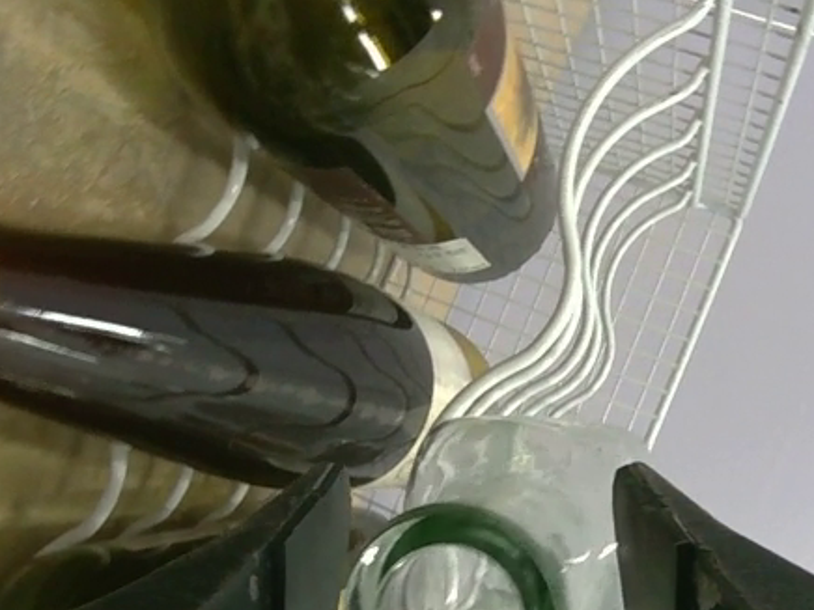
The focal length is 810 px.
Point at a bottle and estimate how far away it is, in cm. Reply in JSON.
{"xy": [234, 360], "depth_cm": 18.8}
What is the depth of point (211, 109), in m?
0.180
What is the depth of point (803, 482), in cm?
51.3
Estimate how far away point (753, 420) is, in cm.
52.6
